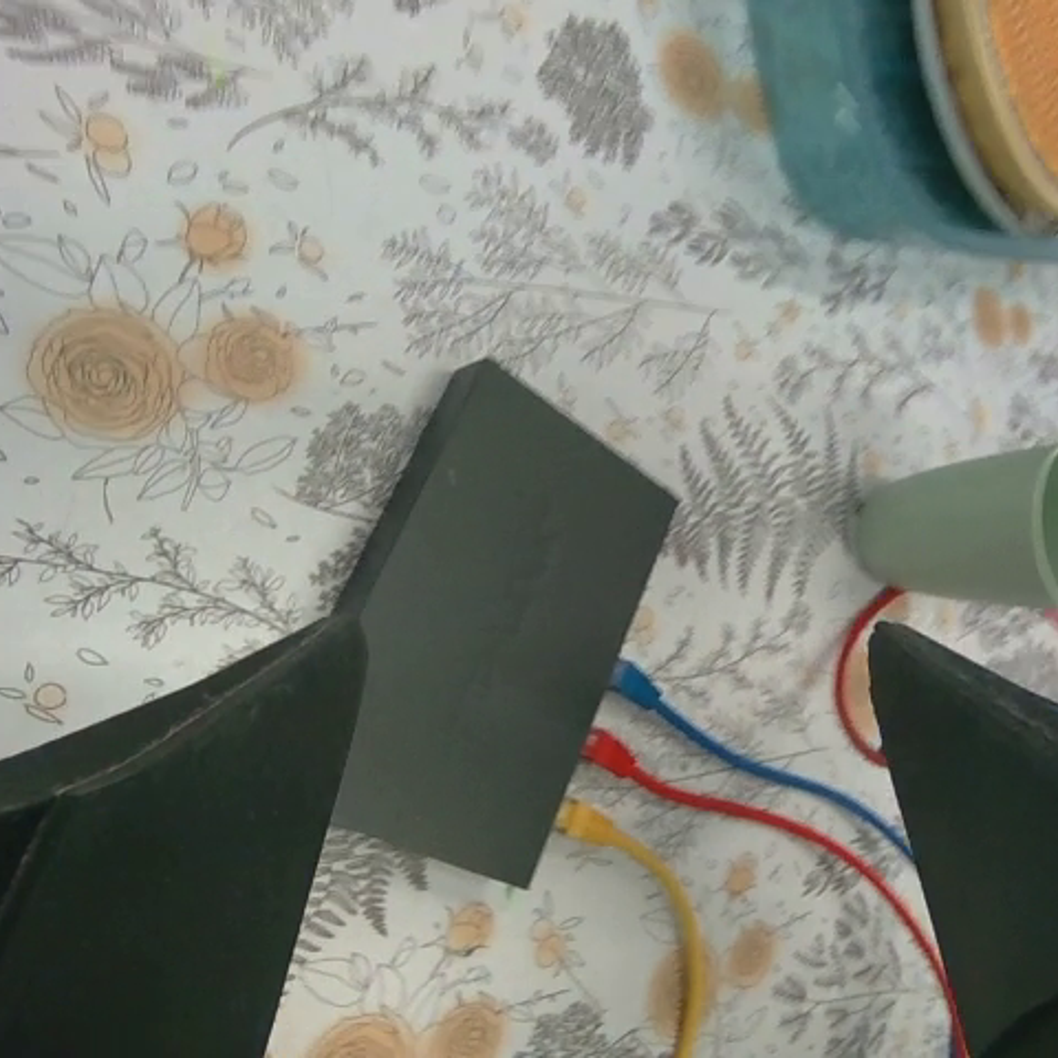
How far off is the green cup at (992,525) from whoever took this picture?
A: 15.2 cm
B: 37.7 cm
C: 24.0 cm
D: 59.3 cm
B

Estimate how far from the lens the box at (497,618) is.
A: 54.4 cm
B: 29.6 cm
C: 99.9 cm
B

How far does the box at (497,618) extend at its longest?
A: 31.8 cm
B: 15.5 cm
B

